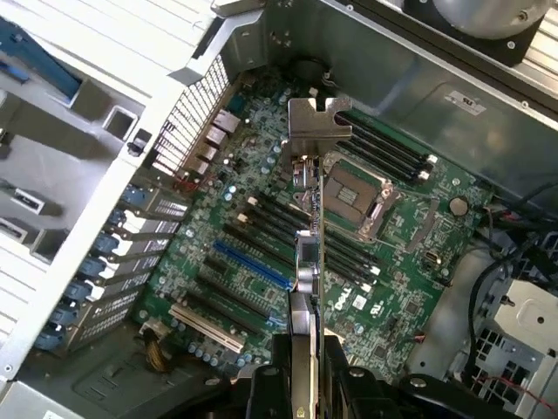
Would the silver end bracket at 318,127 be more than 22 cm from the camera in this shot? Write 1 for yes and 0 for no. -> 0
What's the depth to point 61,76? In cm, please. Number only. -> 34.0
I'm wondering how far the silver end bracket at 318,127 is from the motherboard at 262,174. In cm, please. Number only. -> 25.4
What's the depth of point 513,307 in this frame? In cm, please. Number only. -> 28.5
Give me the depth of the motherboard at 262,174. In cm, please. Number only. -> 38.0
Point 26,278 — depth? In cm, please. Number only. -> 39.9
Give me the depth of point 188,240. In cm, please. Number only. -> 37.7
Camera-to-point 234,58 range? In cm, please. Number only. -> 30.8
